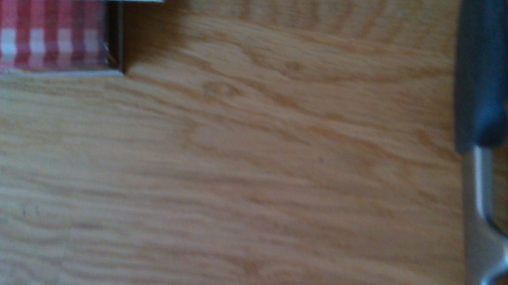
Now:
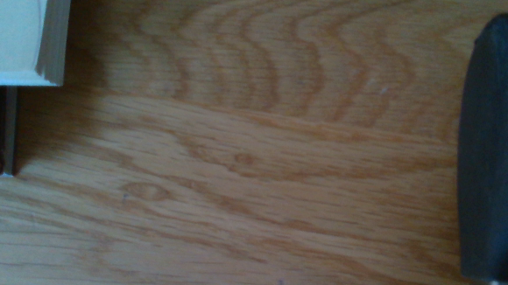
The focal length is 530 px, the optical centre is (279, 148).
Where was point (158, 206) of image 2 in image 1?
[229, 101]
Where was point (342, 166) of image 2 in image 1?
[367, 73]
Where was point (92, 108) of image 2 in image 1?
[177, 26]
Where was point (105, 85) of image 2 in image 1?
[188, 7]
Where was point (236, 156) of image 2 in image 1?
[287, 63]
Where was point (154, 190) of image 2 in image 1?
[227, 88]
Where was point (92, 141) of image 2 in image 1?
[180, 50]
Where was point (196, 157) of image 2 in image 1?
[257, 65]
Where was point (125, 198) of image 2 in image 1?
[206, 93]
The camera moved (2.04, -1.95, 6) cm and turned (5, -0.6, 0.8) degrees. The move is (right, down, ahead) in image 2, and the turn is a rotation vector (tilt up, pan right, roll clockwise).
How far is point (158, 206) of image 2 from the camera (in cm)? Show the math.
Same point in image 1: (229, 101)
Lens distortion: small
Corrected for the turn = (229, 101) rotated by (-5, 0.6, -0.8) degrees = (234, 148)
Parallax in x = 234 - 158 = 76 px
Pixels from centre = 234 - 279 = -45 px
Depth = (focal length * move right - pixels from centre * move ahead) / parallax = (530 * 2.04 - (-45) * 6) / 76 = (1081.2 - (-270)) / 76 = 1351.2 / 76 = 17.8 cm
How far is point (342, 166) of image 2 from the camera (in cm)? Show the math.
Same point in image 1: (367, 73)
Lens distortion: small
Corrected for the turn = (367, 73) rotated by (-5, 0.6, -0.8) degrees = (371, 118)
Parallax in y = 118 - 166 = -48 px
Pixels from centre = 118 - 148 = -30 px
Depth = (focal length * move down - pixels from centre * move ahead) / parallax = (530 * (-1.95) - (-30) * 6) / (-48) = (-1033.5 - (-180)) / (-48) = -853.5 / (-48) = 17.8 cm
